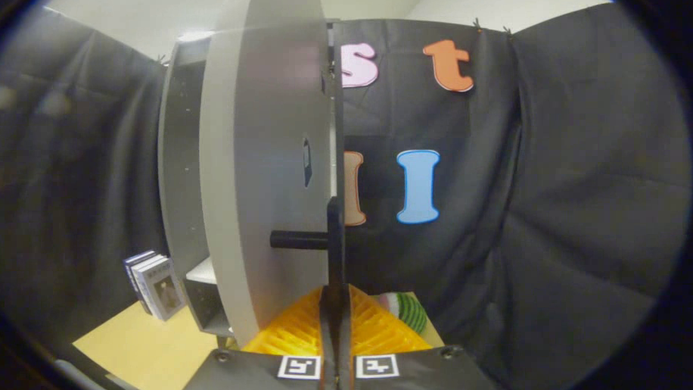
[INFO] can see the grey shoe cabinet: yes
